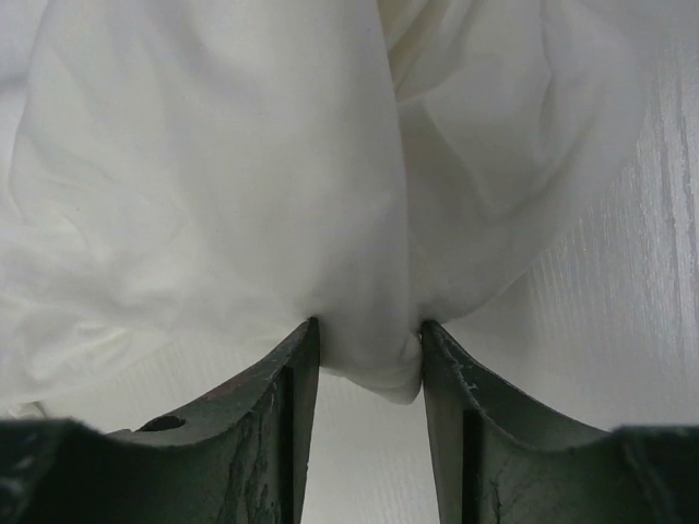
<question>How far off is the spot at pixel (293,314) from whoever took this picture, in inches?</question>
<answer>6.3</answer>
<question>Identify the one closer to the camera: the spot at pixel (514,391) or the spot at pixel (145,433).</question>
<answer>spot at pixel (145,433)</answer>
<question>Depth reading at the spot at pixel (372,102), in inches?</question>
<answer>4.9</answer>
<question>Say the depth of the spot at pixel (642,396). Give it in inches.</question>
<answer>5.3</answer>
<question>Where along the depth axis is the spot at pixel (161,403), counting from the camera, in inches?</question>
<answer>8.8</answer>
<question>Depth to the spot at pixel (45,119), please. Give it in inches.</question>
<answer>6.4</answer>
<question>How far is it from the spot at pixel (514,391) over to the spot at pixel (372,102), in inches?</question>
<answer>3.1</answer>
